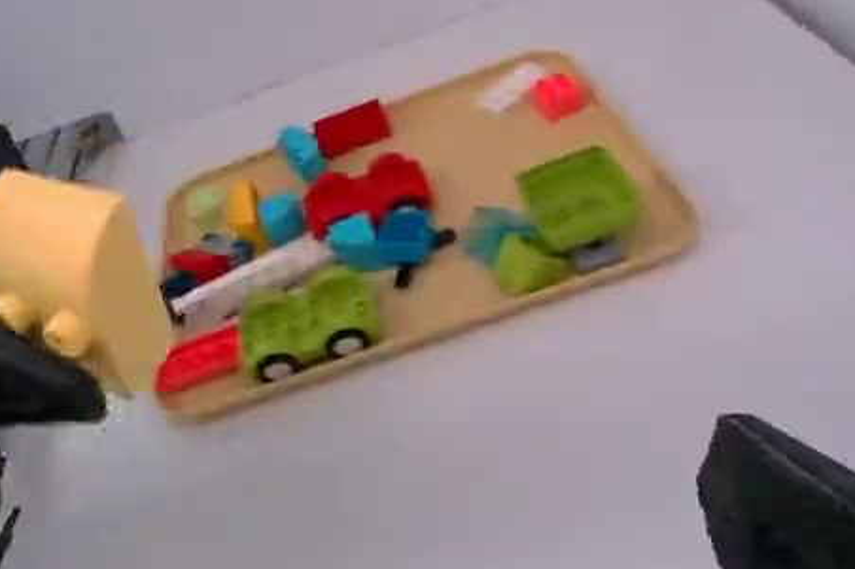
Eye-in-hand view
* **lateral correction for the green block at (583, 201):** right
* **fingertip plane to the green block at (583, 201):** 35.2 centimetres
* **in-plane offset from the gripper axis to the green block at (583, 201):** right 14.6 centimetres; down 14.1 centimetres
